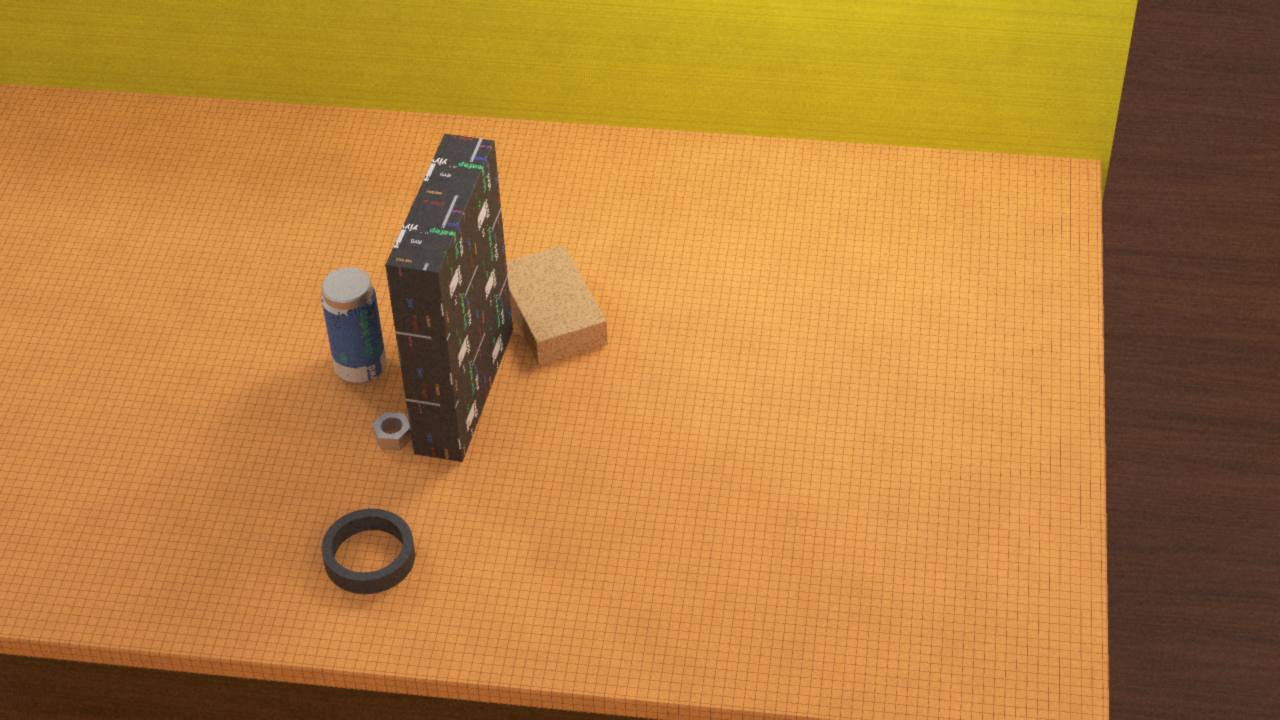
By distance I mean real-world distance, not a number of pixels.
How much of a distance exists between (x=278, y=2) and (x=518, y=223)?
0.42 meters

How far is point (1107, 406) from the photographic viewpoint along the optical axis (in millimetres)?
3401

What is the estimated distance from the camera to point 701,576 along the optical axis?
230.1 cm

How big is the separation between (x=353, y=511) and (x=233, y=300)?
374 mm

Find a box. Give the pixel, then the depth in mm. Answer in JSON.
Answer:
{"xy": [554, 305], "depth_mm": 2529}

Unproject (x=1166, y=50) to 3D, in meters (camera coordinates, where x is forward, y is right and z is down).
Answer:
(4.001, 0.971, -0.571)

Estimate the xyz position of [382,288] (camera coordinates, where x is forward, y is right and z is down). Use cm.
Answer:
(261.2, -31.0, -8.6)

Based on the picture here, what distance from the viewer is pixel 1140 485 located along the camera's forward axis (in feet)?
10.79

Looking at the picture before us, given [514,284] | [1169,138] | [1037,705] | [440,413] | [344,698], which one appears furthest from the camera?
[1169,138]

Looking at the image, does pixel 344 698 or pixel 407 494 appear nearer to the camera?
pixel 407 494

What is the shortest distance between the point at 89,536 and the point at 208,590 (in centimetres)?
16.0

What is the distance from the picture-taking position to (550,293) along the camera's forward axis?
2542 millimetres

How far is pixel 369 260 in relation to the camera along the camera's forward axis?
2646 millimetres

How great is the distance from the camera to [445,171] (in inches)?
90.92

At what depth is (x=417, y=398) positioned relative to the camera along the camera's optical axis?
2356mm

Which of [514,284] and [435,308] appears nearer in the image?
[435,308]

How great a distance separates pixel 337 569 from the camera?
228.9 centimetres

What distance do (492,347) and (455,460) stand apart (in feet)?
0.47
